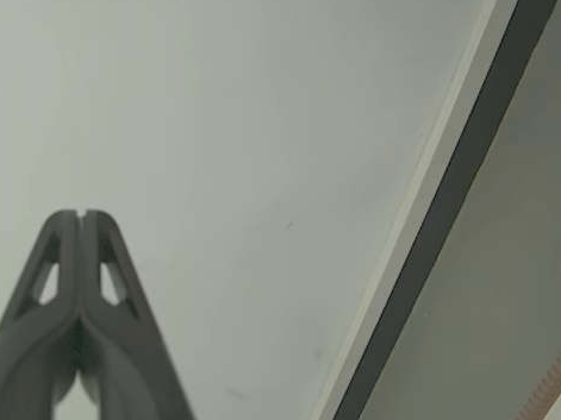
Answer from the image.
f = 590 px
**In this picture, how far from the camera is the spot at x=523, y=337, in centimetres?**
68.5 centimetres.

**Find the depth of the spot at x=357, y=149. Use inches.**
26.8 inches.

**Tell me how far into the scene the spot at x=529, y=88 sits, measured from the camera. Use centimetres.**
68.5 centimetres.

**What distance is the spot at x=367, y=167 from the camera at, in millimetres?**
697 millimetres.

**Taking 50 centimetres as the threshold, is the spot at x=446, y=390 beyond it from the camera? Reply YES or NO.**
YES.

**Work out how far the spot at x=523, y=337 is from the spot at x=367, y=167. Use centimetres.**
22.8 centimetres.

